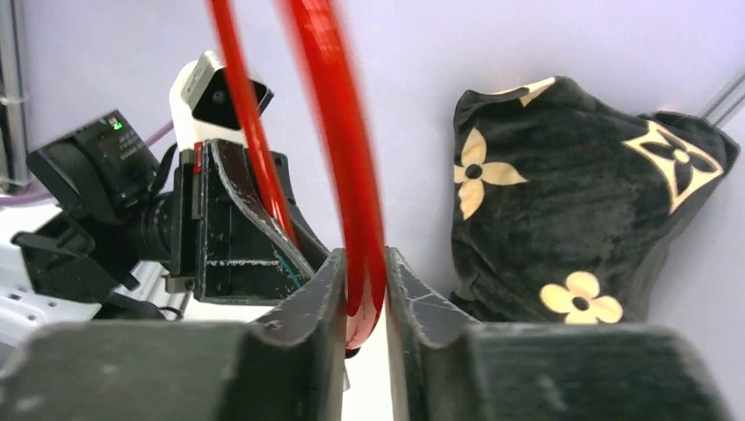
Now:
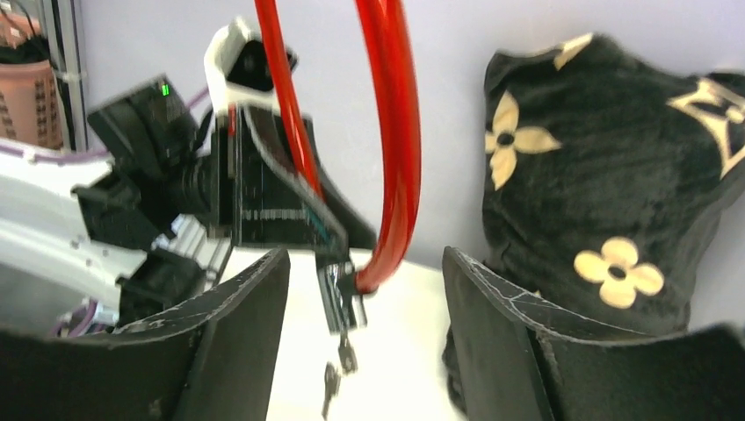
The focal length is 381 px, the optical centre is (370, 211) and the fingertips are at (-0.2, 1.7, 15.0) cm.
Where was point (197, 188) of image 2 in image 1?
[157, 233]
